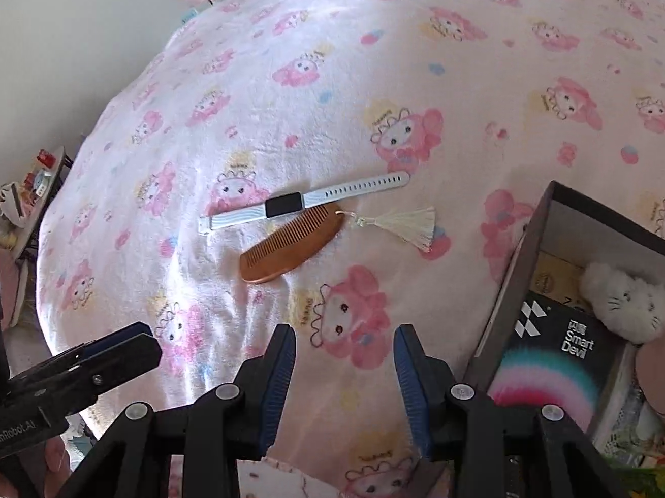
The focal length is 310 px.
> Give me the longest visible dimension of the brown comb.
11.6 centimeters
> Can you measure the brown comb at [307, 235] to the box at [572, 228]?
22.9 centimeters
> Depth comparison between the box at [572, 228] and the pink bedspread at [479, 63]: which is farther?
the pink bedspread
